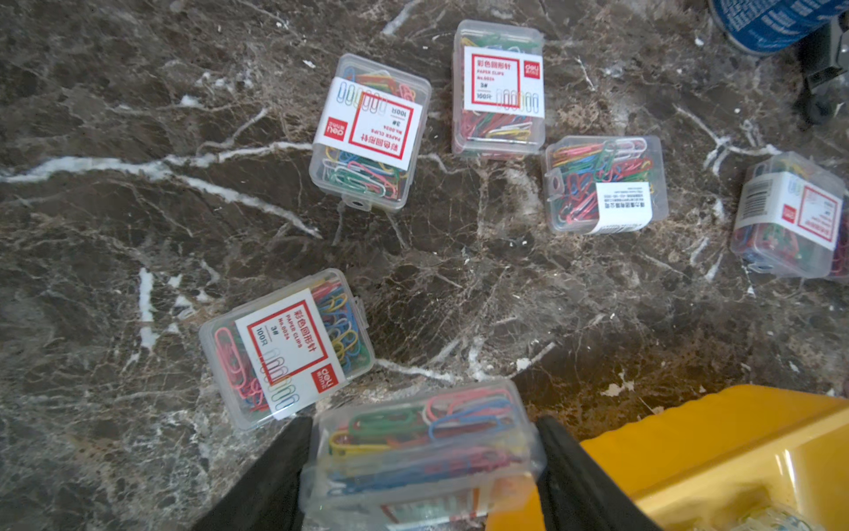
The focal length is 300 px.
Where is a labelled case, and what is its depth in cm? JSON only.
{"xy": [369, 183], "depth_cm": 15.7}
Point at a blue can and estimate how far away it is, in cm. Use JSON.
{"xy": [762, 25], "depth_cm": 21.4}
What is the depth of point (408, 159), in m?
0.16
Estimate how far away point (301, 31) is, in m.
0.18
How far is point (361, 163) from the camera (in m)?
0.15
